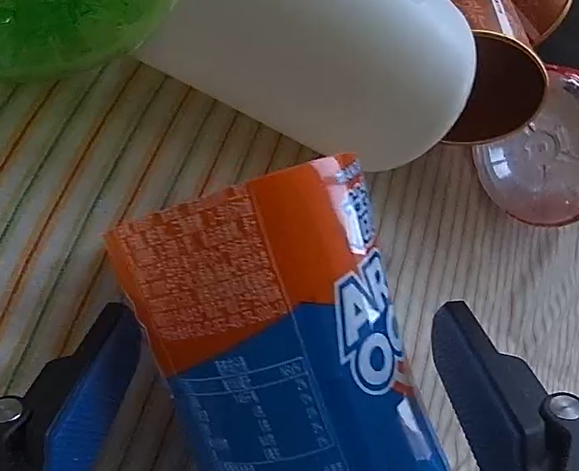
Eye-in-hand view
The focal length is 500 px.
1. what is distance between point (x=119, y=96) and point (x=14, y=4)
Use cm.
The distance is about 5.3 centimetres.
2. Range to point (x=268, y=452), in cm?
Roughly 9.3 centimetres from the viewpoint.
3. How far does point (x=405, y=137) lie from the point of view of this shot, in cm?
Approximately 14.8 centimetres.
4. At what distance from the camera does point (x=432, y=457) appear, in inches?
I'd estimate 4.1 inches.
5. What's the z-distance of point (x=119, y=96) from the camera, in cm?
Point (x=119, y=96) sits about 13.9 centimetres away.
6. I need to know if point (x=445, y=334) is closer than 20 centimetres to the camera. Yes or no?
Yes
